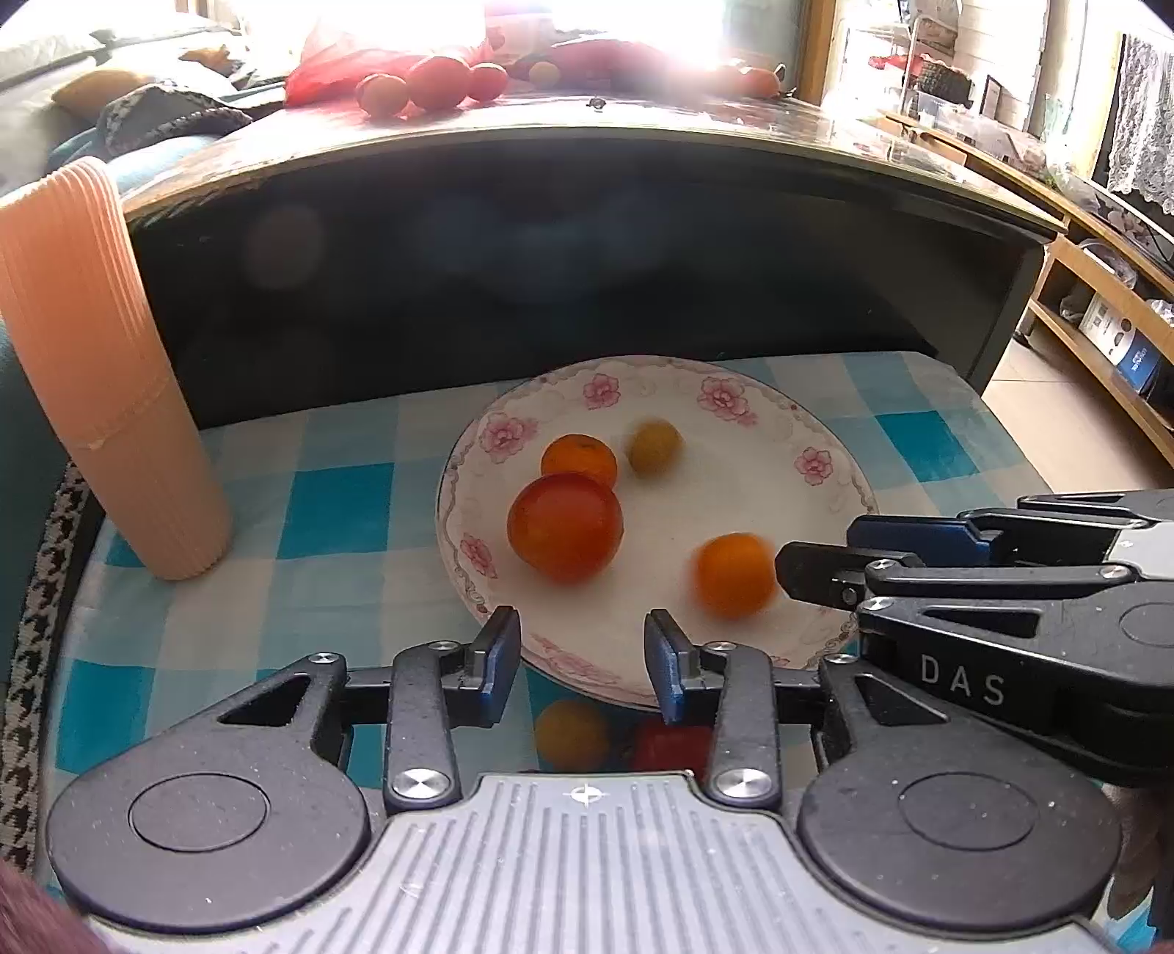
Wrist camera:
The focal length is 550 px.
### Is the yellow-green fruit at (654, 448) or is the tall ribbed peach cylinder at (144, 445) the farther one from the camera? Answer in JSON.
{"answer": "yellow-green fruit"}

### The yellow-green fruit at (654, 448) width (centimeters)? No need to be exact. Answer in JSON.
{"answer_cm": 3}

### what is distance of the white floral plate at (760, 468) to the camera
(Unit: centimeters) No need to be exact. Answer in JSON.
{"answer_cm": 26}

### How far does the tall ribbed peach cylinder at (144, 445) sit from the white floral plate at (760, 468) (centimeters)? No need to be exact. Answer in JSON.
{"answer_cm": 27}

